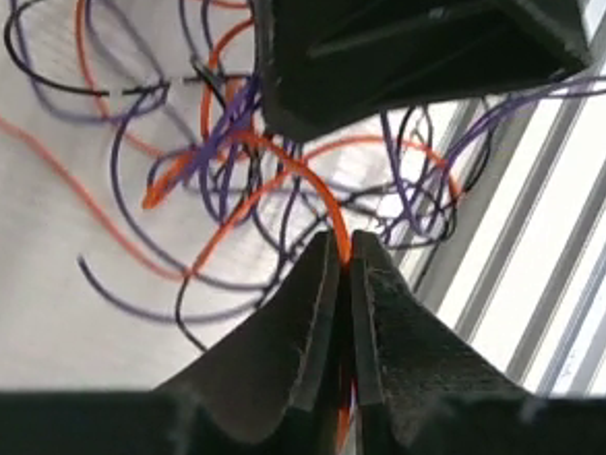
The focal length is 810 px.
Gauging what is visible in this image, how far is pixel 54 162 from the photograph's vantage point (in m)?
0.264

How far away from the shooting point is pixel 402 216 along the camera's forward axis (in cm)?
30.2

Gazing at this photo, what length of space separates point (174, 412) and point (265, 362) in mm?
53

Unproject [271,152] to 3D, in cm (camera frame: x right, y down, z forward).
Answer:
(-1.0, -2.6, 27.2)

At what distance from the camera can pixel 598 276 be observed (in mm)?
327

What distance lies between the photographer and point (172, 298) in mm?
281

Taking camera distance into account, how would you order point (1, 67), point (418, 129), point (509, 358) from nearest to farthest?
point (1, 67) → point (418, 129) → point (509, 358)

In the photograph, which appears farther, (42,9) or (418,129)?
(418,129)

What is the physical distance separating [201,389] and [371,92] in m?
0.105

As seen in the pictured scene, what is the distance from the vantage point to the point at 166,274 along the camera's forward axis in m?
0.279

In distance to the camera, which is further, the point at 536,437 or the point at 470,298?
the point at 470,298

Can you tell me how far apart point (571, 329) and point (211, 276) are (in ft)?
0.488

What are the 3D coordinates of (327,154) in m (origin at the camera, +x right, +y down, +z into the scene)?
(0.009, -0.027, 0.290)

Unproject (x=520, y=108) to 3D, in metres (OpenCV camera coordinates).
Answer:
(0.085, -0.046, 0.309)

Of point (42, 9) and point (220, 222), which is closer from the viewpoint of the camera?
point (42, 9)

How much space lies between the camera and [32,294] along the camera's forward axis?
10.56 inches

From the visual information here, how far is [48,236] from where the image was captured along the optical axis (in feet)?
0.876

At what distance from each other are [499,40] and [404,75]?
2.4cm

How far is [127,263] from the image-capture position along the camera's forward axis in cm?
27.5

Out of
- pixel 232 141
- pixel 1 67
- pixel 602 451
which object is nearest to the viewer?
pixel 602 451

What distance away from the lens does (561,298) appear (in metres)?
0.324

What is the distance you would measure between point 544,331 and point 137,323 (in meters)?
0.159

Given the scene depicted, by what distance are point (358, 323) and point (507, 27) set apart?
75mm
